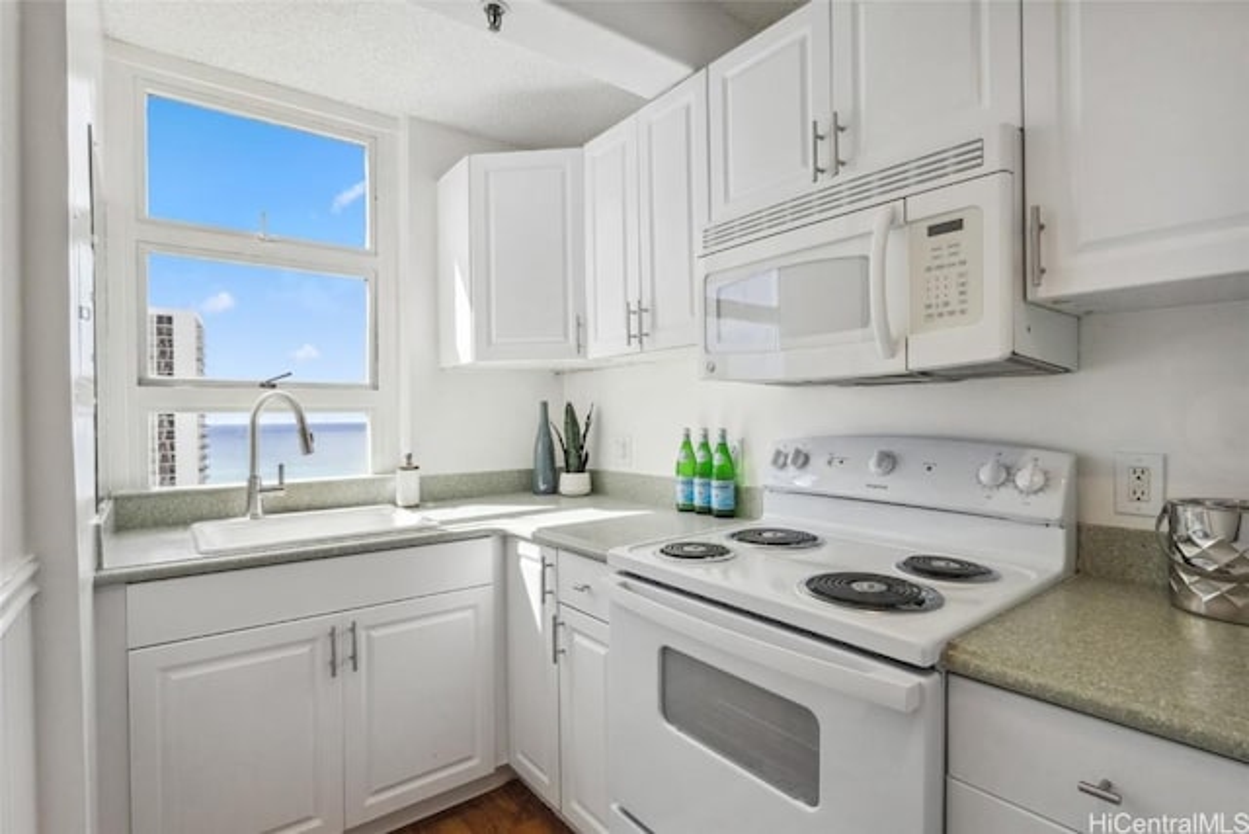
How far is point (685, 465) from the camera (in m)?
2.139
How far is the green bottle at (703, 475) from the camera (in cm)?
208.8
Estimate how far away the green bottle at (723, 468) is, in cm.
202.3
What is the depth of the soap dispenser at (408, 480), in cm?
238.3
